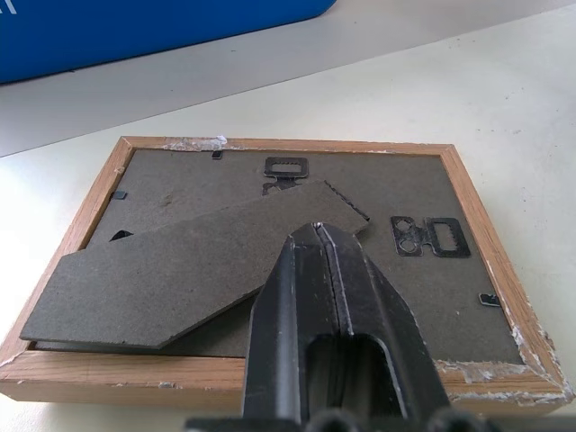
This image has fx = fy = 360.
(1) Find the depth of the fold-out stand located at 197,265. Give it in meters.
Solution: 0.114 m
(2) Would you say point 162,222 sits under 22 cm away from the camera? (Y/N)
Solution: Y
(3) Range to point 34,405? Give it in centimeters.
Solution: 10.9 cm
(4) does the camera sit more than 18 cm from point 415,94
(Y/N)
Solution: Y
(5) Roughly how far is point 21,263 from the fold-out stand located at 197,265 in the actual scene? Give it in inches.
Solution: 3.7 in
